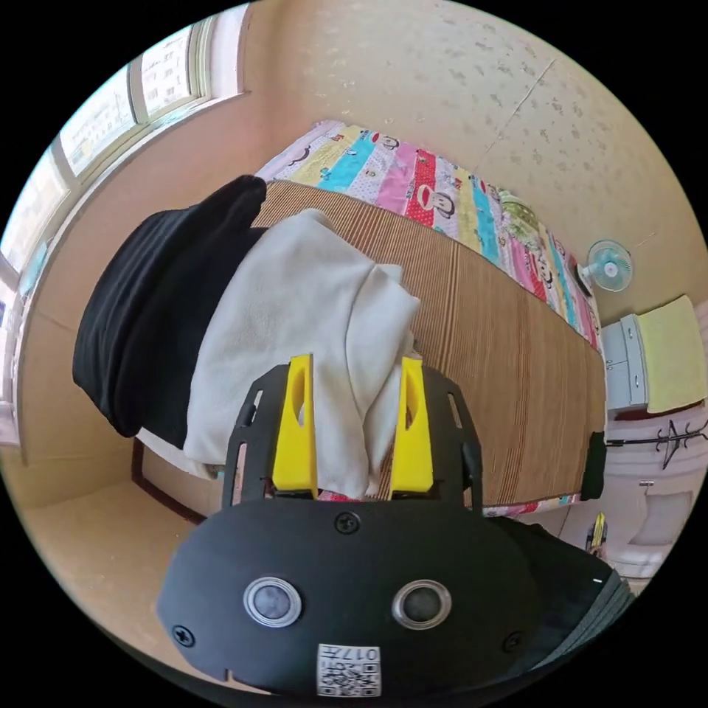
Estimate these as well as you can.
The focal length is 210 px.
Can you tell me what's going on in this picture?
A black gripper with yellow fingers is held over pale and black cloth items on a bed in a bedroom with a window, a small fan and a cabinet.

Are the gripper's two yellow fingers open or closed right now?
Open, with a gap between them

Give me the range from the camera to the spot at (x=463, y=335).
Its depth is about 62.6 centimetres.

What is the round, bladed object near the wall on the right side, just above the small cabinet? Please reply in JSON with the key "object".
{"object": "electric fan"}

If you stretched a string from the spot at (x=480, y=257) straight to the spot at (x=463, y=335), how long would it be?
They're about 40.9 centimetres apart.

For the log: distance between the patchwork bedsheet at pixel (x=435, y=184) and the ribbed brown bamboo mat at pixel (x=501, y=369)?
Estimated: 93.0 centimetres.

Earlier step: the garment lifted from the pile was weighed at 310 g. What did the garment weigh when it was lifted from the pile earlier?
310 g

